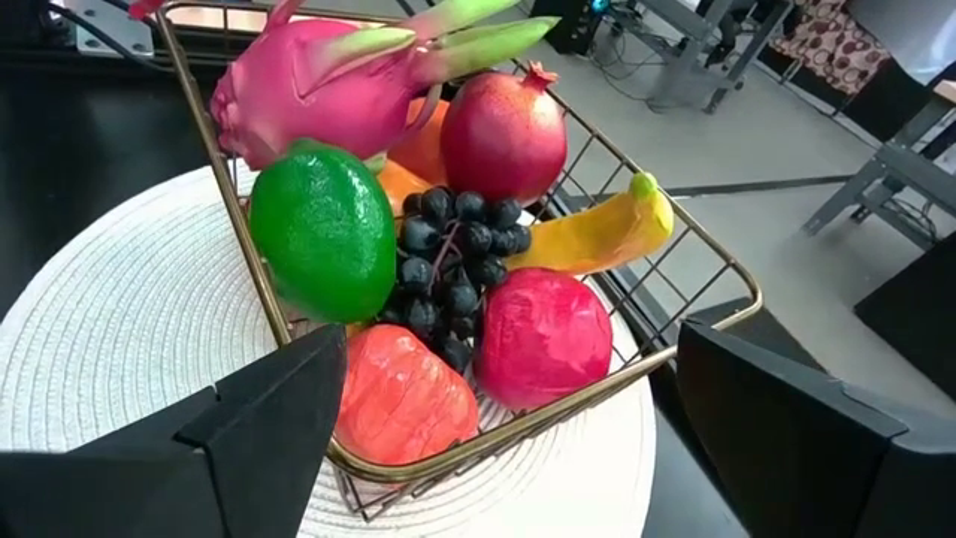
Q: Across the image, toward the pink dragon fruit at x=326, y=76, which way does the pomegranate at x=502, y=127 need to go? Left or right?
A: left
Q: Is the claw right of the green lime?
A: Yep
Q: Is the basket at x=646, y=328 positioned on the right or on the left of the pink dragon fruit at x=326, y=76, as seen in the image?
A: right
